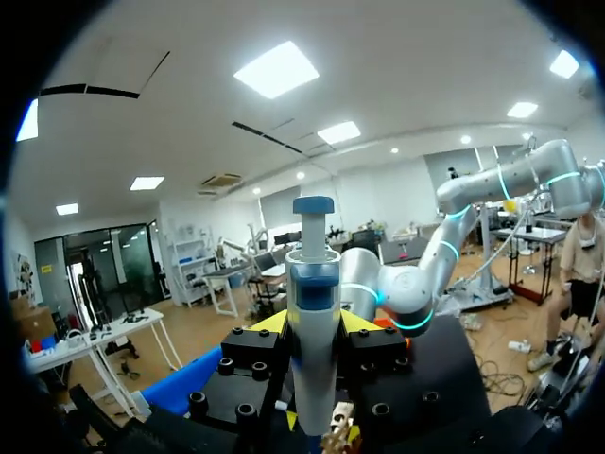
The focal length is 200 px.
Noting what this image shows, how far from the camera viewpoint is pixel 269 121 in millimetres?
2249

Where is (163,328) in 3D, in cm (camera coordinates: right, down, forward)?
(-131.6, 81.5, 127.2)

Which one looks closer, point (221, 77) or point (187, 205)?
point (221, 77)

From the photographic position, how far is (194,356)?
1.768m

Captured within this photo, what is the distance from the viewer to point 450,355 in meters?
0.425

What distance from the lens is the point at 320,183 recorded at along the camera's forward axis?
18.305 feet

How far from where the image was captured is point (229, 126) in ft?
6.809

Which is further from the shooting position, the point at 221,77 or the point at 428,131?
the point at 428,131

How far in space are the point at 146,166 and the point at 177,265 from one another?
2.527 m

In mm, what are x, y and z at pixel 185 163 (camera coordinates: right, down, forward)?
(-2034, -1182, 2616)

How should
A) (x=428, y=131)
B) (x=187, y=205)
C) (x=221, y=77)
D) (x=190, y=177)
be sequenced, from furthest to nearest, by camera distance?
(x=187, y=205) > (x=190, y=177) > (x=428, y=131) > (x=221, y=77)

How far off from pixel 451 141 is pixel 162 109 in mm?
5207

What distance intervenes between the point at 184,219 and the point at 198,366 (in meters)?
5.050

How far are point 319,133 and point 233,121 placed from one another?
133.9 centimetres

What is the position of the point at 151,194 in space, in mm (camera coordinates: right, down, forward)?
(-3507, -923, 3289)

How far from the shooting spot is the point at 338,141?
337.6 cm

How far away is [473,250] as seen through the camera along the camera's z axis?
3549mm

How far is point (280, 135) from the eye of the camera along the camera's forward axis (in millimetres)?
2717

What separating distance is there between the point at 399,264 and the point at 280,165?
330.1 cm

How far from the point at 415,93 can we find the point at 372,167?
3.168 metres

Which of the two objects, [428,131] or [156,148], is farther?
[428,131]

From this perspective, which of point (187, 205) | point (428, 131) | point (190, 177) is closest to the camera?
point (428, 131)

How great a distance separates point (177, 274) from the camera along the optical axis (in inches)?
153.40
